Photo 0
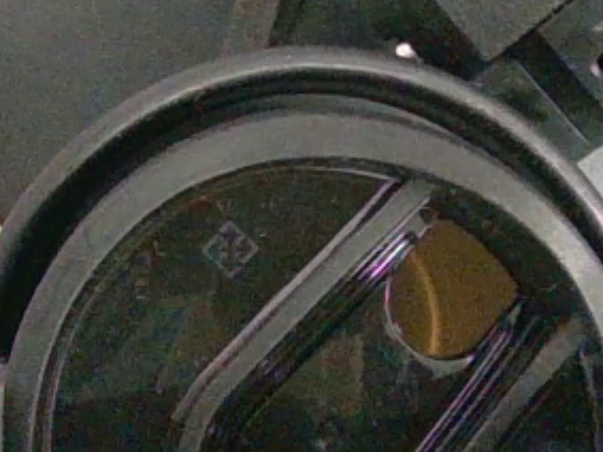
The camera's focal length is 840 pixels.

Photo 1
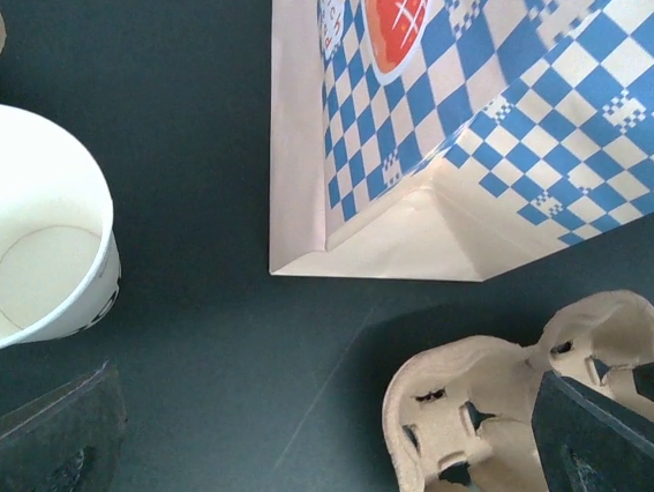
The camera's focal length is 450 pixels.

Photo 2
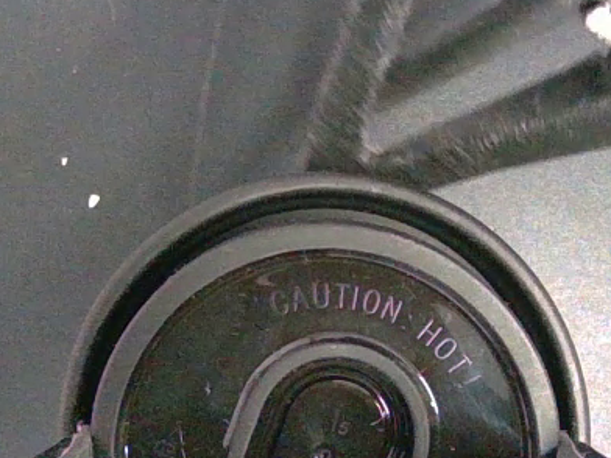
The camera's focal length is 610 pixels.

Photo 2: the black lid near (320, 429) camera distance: 9 centimetres
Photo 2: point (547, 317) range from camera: 10 centimetres
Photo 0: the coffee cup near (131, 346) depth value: 9 centimetres
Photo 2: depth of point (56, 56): 22 centimetres
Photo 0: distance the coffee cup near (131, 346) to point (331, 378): 2 centimetres
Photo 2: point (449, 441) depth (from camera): 9 centimetres
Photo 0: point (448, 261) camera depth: 10 centimetres
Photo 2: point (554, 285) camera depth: 21 centimetres
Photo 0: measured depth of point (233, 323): 10 centimetres
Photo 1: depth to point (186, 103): 30 centimetres
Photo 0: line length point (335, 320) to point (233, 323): 1 centimetre
